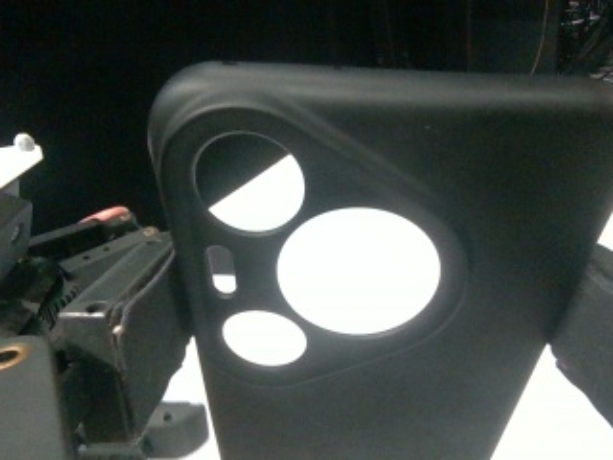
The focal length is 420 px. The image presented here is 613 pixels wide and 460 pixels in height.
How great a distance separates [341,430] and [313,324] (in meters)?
0.030

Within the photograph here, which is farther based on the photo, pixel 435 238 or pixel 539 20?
pixel 539 20

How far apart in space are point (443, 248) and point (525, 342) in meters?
0.028

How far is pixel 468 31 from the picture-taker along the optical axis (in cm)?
134.0

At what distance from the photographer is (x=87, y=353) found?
67mm

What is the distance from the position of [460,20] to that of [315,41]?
491mm

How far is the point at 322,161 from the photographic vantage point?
0.065 m

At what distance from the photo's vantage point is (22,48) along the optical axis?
2.451ft

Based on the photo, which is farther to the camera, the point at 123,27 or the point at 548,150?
the point at 123,27

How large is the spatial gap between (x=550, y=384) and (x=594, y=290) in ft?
0.769

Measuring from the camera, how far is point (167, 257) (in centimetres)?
8.4

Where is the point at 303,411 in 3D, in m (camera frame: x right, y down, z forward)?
(-0.001, 0.040, 0.091)

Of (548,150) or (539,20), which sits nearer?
(548,150)

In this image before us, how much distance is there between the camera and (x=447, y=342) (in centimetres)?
8.0

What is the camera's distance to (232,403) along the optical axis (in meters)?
0.093

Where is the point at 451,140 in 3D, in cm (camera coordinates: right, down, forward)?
(2.2, -1.3, 6.1)

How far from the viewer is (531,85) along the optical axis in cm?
6.0

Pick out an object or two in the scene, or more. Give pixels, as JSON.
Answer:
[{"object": "black phone case", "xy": [395, 259]}]
